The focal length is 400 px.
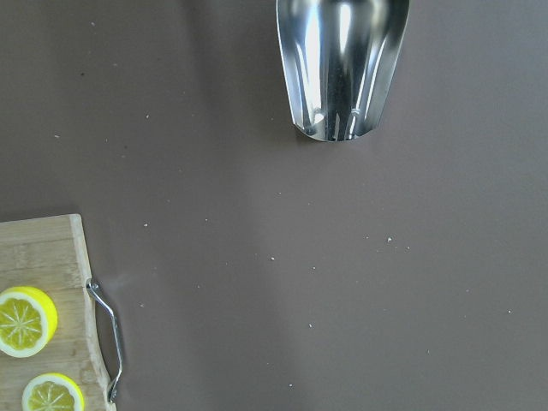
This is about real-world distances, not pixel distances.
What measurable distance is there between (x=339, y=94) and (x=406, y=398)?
0.273 metres

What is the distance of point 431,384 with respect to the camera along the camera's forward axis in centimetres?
35.2

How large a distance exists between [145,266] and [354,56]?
0.834 ft

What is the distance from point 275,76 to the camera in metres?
0.336

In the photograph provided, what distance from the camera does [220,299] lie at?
0.359 m

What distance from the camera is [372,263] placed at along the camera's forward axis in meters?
0.345

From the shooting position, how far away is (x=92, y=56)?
0.345m

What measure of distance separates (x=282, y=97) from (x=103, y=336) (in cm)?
27.4

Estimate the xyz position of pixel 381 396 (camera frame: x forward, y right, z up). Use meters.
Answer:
(0.357, 0.096, -0.174)

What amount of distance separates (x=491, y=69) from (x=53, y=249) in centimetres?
40.1

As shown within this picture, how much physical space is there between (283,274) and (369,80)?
17.8 cm

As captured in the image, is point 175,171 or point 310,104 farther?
point 175,171

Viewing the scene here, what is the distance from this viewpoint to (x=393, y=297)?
0.346 meters

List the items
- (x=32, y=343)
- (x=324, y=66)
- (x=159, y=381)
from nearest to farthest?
(x=324, y=66) < (x=32, y=343) < (x=159, y=381)

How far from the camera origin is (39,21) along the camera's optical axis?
13.58 inches

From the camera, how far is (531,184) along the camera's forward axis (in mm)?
328

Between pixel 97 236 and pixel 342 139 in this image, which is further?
pixel 97 236

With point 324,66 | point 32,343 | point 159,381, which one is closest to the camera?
point 324,66

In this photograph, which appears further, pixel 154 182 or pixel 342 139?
pixel 154 182

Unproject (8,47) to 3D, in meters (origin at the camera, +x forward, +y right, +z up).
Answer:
(0.349, -0.237, 0.139)

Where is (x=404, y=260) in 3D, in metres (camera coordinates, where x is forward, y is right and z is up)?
(0.342, 0.112, -0.049)

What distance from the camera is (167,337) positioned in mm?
366

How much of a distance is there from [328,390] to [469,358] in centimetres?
12.7
